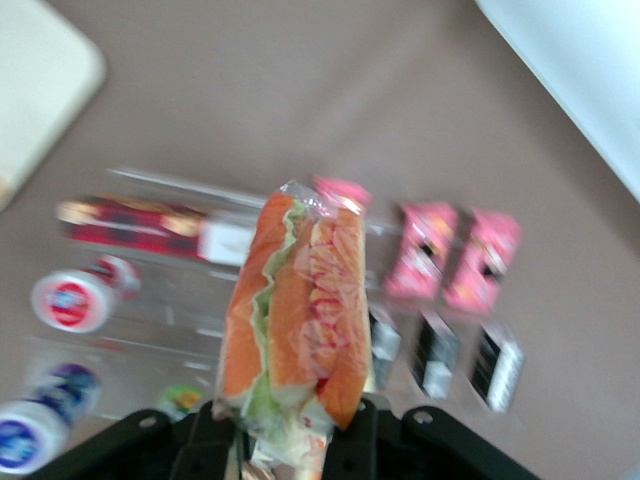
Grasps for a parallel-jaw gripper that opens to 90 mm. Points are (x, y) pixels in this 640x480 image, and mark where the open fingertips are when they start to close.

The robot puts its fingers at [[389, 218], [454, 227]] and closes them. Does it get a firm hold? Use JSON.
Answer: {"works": true}

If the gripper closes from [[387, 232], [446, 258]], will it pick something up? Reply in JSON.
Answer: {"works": true}

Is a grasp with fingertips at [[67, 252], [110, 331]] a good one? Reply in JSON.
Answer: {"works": true}

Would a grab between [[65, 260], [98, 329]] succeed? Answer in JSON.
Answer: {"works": true}

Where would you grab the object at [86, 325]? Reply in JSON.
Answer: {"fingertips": [[64, 259], [113, 325]]}

